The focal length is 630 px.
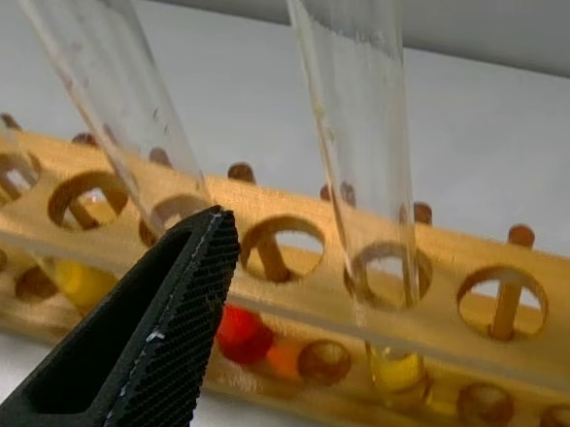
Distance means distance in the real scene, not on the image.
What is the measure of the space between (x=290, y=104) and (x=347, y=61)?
23.8 cm

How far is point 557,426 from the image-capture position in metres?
0.195

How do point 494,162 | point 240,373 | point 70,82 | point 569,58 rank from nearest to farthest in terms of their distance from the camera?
point 70,82 → point 240,373 → point 494,162 → point 569,58

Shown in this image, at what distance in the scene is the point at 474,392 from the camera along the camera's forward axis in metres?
0.209

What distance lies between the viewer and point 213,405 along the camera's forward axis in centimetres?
24.0

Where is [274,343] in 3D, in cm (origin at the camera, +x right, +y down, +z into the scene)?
(-0.3, 4.7, 23.5)

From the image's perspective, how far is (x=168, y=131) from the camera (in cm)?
15.2

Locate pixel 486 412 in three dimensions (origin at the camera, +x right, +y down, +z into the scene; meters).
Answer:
(0.068, 0.068, 0.203)

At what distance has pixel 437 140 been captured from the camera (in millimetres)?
308

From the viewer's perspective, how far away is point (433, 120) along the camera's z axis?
12.46 inches

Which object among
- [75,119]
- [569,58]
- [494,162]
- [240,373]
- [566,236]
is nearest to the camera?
[240,373]

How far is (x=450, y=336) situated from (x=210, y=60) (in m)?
0.270

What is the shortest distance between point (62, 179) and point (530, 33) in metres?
0.236

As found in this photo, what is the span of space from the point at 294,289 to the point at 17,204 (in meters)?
0.086

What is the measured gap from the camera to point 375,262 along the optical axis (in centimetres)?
14.6

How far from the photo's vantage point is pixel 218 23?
1.310 feet

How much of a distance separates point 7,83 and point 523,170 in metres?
0.286

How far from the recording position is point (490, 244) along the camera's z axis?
0.520ft

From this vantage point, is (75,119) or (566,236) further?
(75,119)

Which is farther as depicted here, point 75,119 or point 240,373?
point 75,119

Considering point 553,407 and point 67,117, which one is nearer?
point 553,407

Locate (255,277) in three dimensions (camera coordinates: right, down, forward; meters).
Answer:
(-0.007, 0.017, 0.170)

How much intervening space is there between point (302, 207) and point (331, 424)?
0.301 feet
